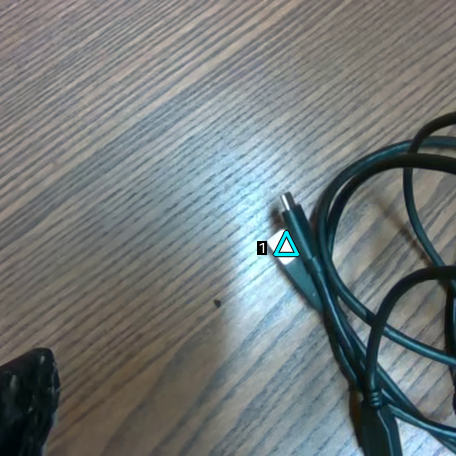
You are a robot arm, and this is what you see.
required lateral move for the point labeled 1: right
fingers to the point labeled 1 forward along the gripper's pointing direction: 9.8 cm
